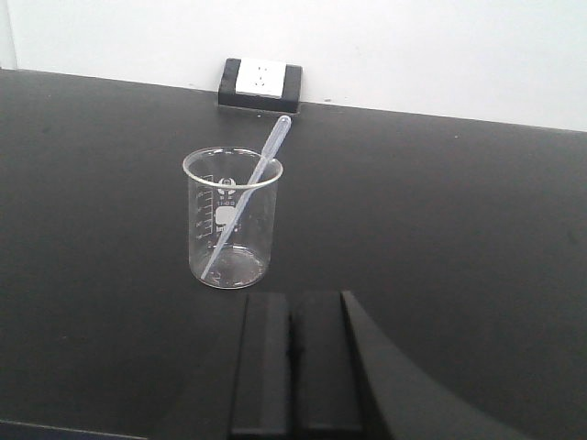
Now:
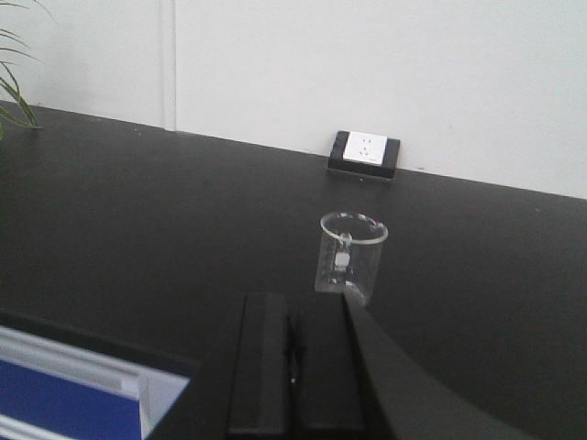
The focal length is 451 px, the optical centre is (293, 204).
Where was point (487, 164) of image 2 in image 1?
[400, 91]
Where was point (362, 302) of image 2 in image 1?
[259, 271]
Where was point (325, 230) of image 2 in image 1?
[191, 176]
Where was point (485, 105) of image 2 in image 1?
[395, 20]
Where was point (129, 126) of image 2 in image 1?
out of view
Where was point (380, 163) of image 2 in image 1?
[279, 95]
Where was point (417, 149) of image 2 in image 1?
[323, 78]
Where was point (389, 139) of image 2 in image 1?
[288, 66]
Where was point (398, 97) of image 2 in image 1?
[295, 13]
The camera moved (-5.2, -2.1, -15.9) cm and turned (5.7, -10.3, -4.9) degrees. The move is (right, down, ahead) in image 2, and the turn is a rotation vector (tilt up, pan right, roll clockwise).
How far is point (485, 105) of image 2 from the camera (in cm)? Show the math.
Same point in image 1: (395, 20)
Lens distortion: small
Without the rotation = (395, 20) rotated by (-5.7, 10.3, 4.9) degrees = (494, 74)
Shift in y = 74 - 105 = -31 px
Pixels from centre = 74 - 204 = -130 px
Depth = (focal length * move down - pixels from centre * move ahead) / shift = (451 * (-2.1) - (-130) * (-15.9)) / (-31) = (-947.1 - 2067) / (-31) = -3014.1 / (-31) = 97.2 cm
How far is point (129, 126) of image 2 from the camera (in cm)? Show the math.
Same point in image 1: out of view, so can't triangulate
Depth: about 115.9 cm
